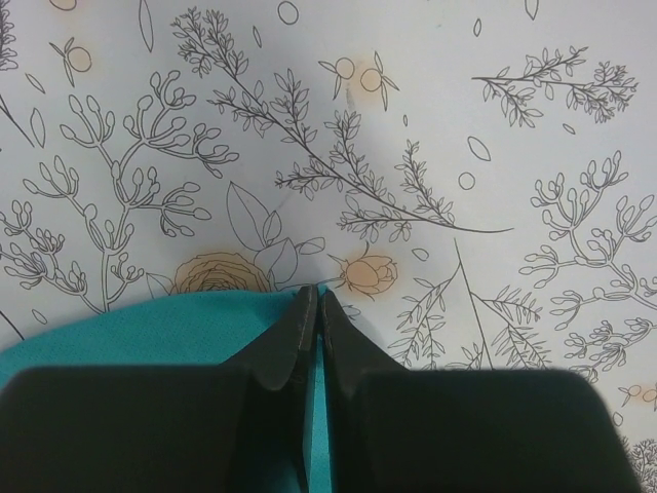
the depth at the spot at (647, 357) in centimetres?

17 centimeters, roughly.

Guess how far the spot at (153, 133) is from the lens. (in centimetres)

Approximately 13 centimeters.

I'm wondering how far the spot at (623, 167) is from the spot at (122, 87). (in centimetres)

Best guess: 17 centimeters.

